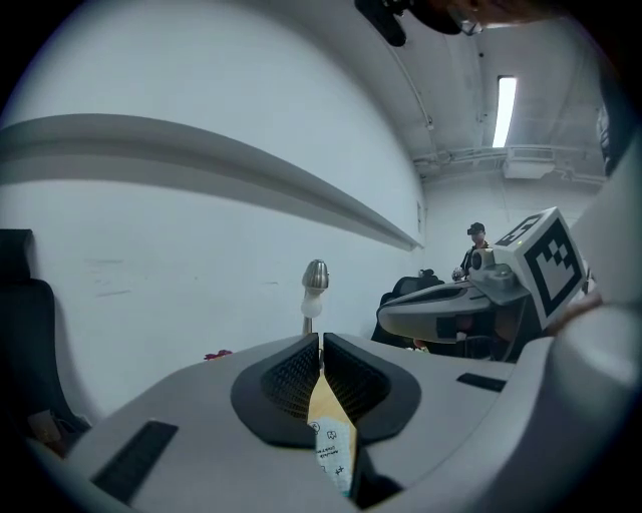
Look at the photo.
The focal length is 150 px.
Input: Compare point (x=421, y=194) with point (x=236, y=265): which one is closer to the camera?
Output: point (x=236, y=265)
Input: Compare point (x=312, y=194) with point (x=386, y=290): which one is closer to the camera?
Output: point (x=312, y=194)
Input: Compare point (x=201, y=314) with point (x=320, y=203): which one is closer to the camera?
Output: point (x=201, y=314)
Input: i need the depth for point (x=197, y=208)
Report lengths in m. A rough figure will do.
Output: 0.46
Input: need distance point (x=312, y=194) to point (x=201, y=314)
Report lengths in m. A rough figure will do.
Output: 0.81
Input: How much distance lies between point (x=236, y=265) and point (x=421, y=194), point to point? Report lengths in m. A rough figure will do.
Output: 3.63
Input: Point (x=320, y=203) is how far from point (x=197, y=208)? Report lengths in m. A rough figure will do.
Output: 0.66
